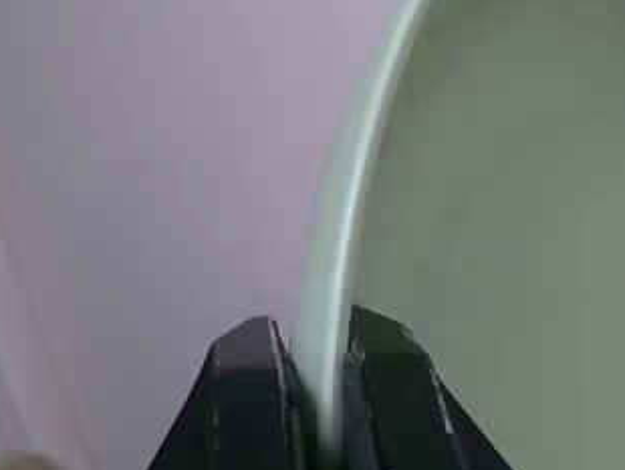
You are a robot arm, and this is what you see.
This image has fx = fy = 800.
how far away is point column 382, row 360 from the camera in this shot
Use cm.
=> ~7.6 centimetres.
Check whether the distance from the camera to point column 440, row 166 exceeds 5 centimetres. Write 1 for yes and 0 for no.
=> 1
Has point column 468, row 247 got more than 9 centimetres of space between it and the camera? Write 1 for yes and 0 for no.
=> 1
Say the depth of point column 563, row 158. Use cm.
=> ~14.8 centimetres.
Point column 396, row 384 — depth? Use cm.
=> ~7.4 centimetres.
